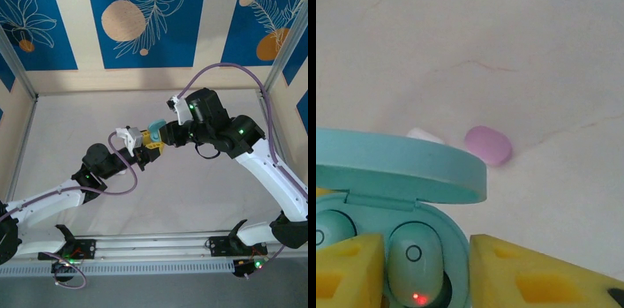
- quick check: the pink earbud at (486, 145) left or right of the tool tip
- Right
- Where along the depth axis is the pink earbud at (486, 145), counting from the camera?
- 16.8 in
